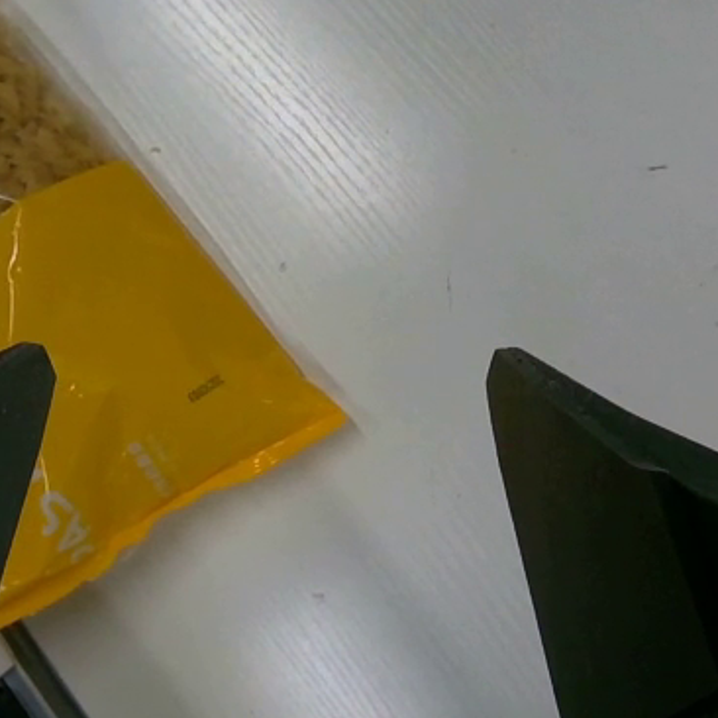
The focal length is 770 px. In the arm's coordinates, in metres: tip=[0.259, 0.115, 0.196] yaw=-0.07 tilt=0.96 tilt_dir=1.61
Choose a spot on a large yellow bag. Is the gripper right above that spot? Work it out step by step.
Large yellow bag: at (24, 291)
Spot straight below the gripper: (351, 345)
Error right in the image ≈ -0.121 m
Error up in the image ≈ 0.021 m
Image right, in the arm's axes = (cos(yaw), sin(yaw)) = (cos(-0.07), sin(-0.07)) = (0.998, -0.070)
Image up, in the arm's axes = (-sin(yaw), cos(yaw)) = (0.070, 0.998)
Move = error right × image right + error up × image up = -0.121 × (0.998, -0.070) + 0.021 × (0.070, 0.998) = (-0.119, 0.029) m
New position = tip + move = (0.259, 0.115) + (-0.119, 0.029) = (0.140, 0.144) m
Length of the move = √((-0.119)² + 0.029²) = 0.122 m
Lined up (within 0.02 m)? 0.122 ≥ 0.02, so no
